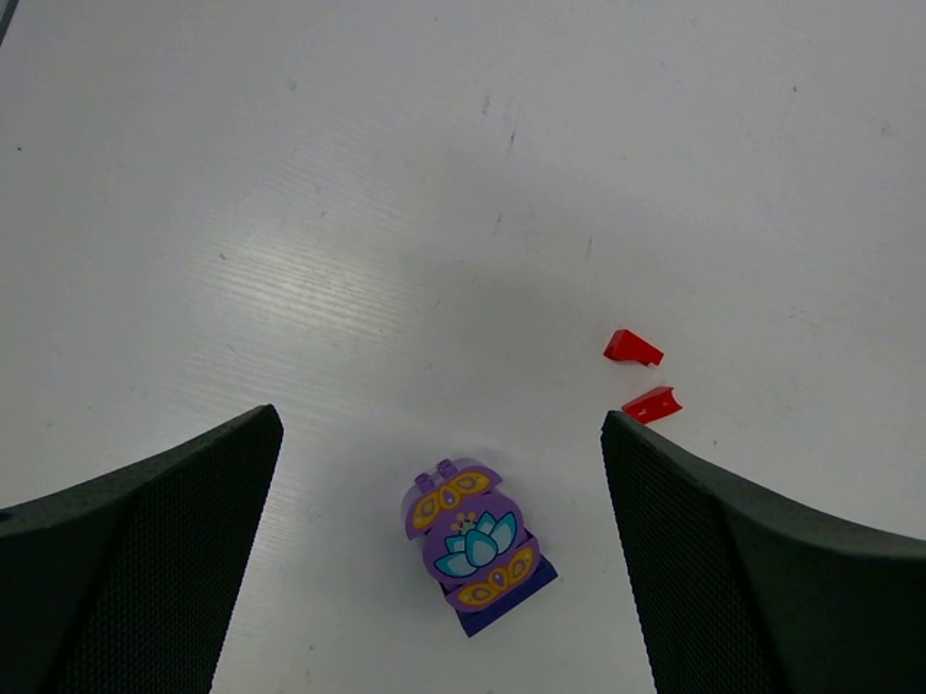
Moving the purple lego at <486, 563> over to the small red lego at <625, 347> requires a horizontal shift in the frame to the right.
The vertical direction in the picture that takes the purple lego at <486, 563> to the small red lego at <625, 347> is up.
